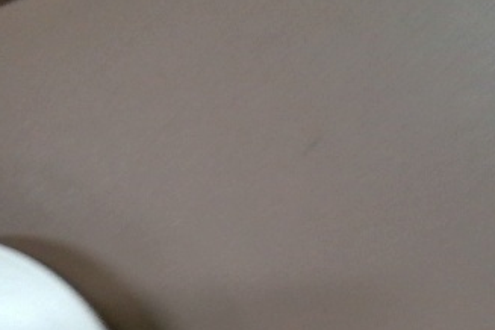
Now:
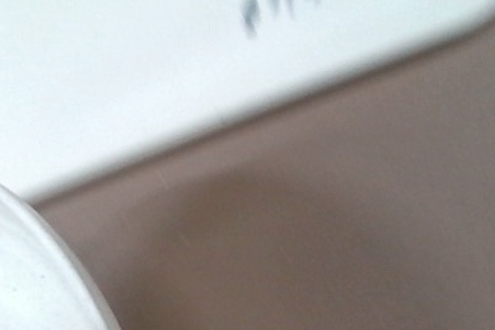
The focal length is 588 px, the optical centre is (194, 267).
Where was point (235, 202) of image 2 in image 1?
out of view
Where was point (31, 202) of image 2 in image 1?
out of view
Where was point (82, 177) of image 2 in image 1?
out of view
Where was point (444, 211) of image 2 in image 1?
[127, 86]
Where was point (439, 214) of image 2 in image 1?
[124, 89]
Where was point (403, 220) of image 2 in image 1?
[99, 94]
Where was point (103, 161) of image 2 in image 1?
out of view
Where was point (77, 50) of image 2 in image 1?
out of view
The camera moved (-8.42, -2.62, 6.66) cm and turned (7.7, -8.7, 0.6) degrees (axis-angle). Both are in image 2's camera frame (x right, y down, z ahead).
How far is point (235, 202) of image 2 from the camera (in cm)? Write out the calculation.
Same point in image 1: out of view, so can't triangulate
Estimated depth ≈ 25.9 cm
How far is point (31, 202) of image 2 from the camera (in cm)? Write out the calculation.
Same point in image 1: out of view, so can't triangulate
Estimated depth ≈ 30.9 cm
